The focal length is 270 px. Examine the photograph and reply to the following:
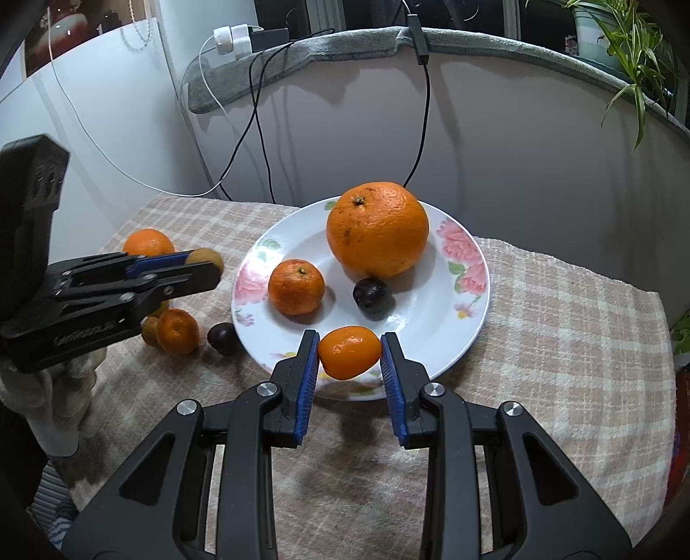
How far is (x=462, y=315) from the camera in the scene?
0.481ft

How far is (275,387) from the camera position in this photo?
0.252 feet

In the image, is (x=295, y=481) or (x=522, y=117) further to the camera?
(x=522, y=117)

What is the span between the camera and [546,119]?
210 mm

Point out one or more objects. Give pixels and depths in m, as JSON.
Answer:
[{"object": "small orange kumquat", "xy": [349, 351], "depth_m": 0.106}, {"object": "brownish fruit", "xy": [150, 331], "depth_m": 0.173}, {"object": "checked cloth", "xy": [559, 344], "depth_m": 0.143}, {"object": "tangerine", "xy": [177, 331], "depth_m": 0.164}, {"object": "dark plum", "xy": [371, 294], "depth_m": 0.169}]

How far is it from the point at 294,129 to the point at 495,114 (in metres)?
0.298

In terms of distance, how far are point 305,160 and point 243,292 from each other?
1.030ft

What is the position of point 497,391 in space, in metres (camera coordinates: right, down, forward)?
(0.093, 0.074, 0.133)

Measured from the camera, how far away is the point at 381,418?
0.136 meters

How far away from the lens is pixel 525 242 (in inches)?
13.65

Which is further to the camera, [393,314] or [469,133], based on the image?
[469,133]

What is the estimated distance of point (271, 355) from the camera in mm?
141

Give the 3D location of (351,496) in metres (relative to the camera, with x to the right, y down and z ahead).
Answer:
(0.003, 0.121, 0.106)

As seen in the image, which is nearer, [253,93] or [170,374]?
[170,374]

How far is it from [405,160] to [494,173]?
0.128 metres

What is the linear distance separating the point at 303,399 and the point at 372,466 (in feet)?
0.272

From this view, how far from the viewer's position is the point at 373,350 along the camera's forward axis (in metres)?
0.108

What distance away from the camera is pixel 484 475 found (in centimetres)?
9.9
